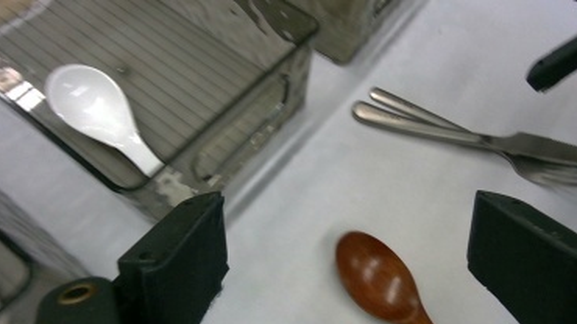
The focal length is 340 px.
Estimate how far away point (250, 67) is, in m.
0.284
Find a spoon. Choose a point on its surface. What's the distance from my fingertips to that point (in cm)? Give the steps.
Where the fingertips would meet: pixel (349, 209), depth ~ 11.4 cm
Spoon: pixel (88, 102), depth ~ 23.0 cm
Forward = object depth - fingertip depth = 23.0 - 11.4 = 11.6 cm
Right of the fingertips ~ -16.9 cm
Down from the fingertips ~ -6.6 cm
Distance = sqrt(forward**2 + right**2 + down**2) = sqrt(11.6**2 + (-16.9)**2 + (-6.6)**2) = 21.5 cm
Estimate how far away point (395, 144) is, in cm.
27.3
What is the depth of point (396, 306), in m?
0.205
